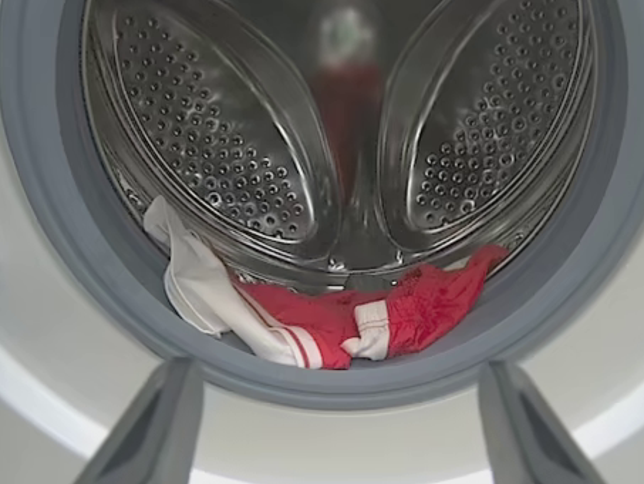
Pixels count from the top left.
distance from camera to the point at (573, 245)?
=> I'd estimate 362 millimeters.
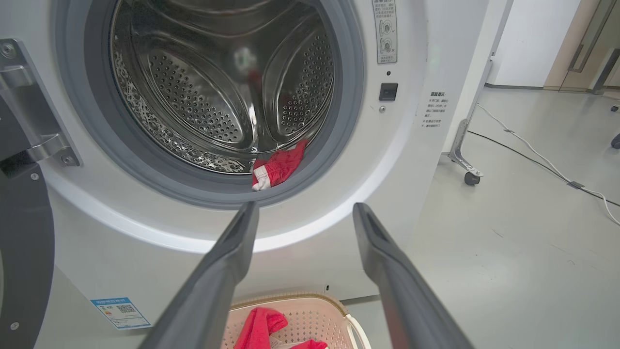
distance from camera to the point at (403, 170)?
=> I'd estimate 347 millimeters.
